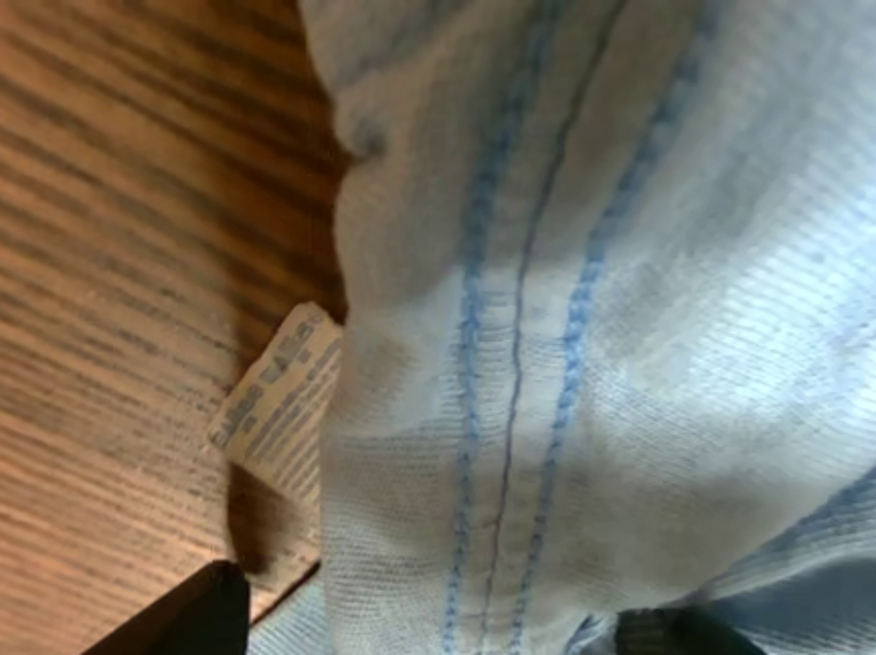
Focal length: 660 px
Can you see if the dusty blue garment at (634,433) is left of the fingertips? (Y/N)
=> N
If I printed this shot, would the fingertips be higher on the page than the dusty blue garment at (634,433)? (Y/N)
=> N
